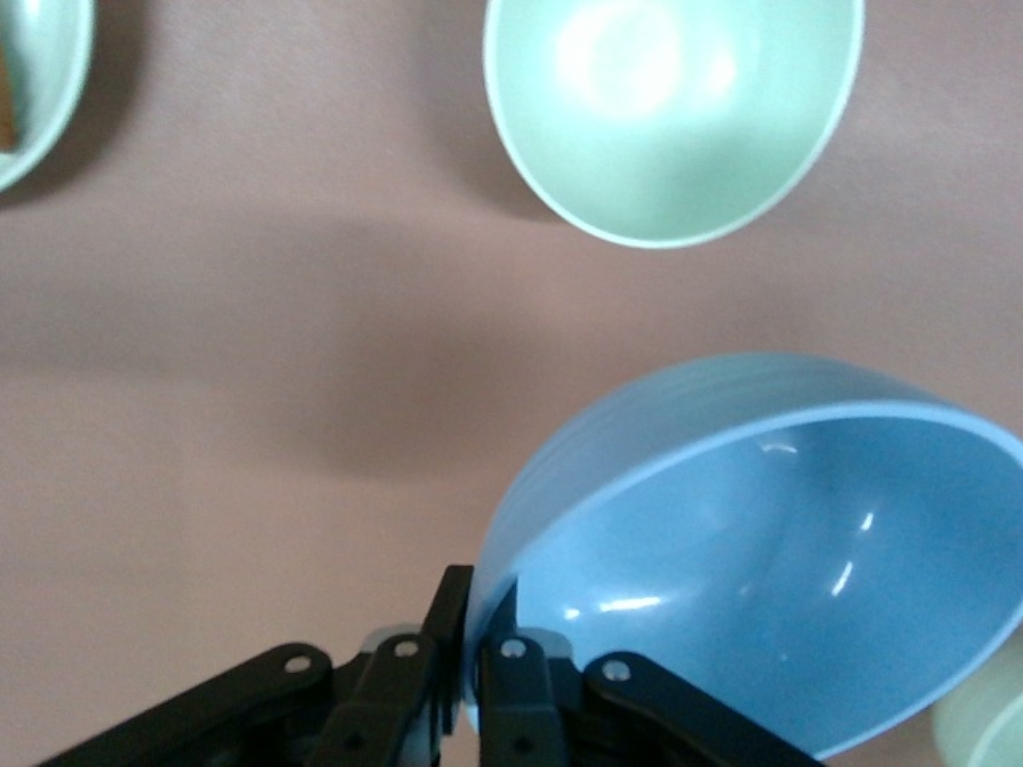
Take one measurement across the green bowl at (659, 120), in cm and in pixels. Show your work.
Real span ~ 13.1 cm
Edges: (496, 123), (836, 123)
Span in the image = 836 - 496 = 340 px
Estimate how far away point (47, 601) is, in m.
0.36
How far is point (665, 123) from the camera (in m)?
0.27
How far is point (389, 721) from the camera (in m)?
0.09
